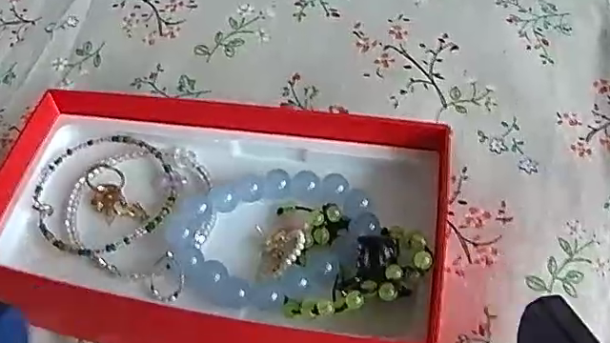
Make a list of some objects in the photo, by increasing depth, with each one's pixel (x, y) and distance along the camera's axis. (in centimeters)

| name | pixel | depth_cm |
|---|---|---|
| blue bead bracelet | [210, 280] | 20.4 |
| thin beaded bracelet | [185, 169] | 24.5 |

